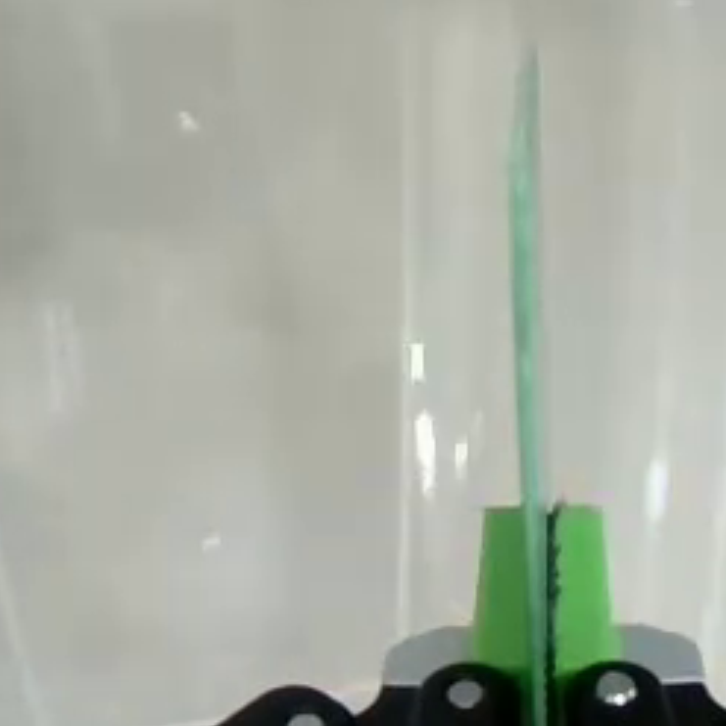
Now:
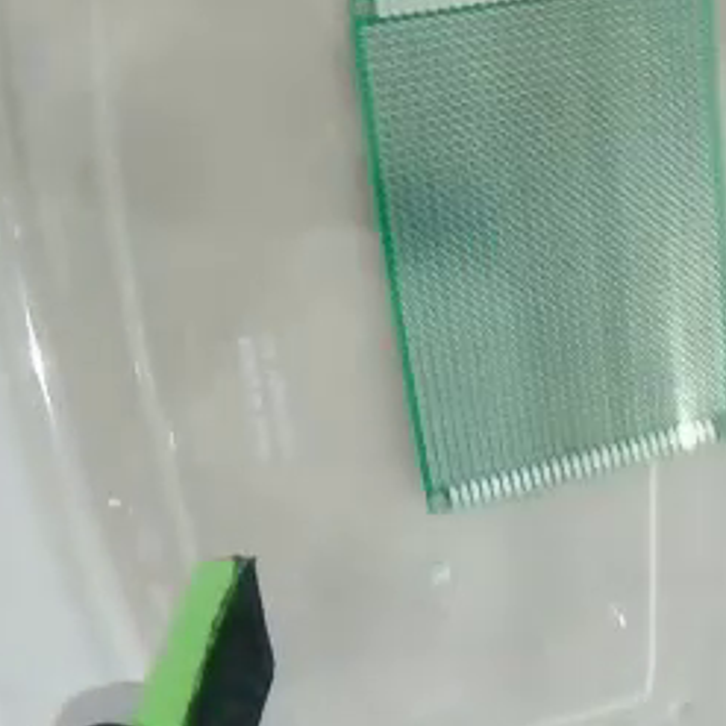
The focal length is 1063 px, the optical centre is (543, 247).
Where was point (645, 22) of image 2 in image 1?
[412, 48]
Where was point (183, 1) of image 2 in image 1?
out of view
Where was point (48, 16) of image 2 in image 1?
out of view
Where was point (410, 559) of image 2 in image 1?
[176, 521]
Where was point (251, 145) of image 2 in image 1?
[67, 123]
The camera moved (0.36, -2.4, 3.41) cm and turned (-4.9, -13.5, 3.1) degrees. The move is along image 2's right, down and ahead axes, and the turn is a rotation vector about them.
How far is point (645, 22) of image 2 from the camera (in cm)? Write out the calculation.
In image 1: (412, 48)
Lens distortion: small
With the camera's turn undone = (412, 48) rotated by (4.9, 13.5, -3.1) degrees = (650, -47)
Disparity in y = -47 - 22 = -69 px
Pixels from centre = -47 - 247 = -294 px
Depth = (focal length × move down - pixels from centre × move ahead) / disparity = (1063 × (-2.4) - (-294) × 3.41) / (-69) = (-2551.2 - (-1002.54)) / (-69) = -1548.66 / (-69) = 22.4 cm
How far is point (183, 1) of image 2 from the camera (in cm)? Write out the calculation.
In image 1: out of view, so can't triangulate
Estimated depth ≈ 19.9 cm
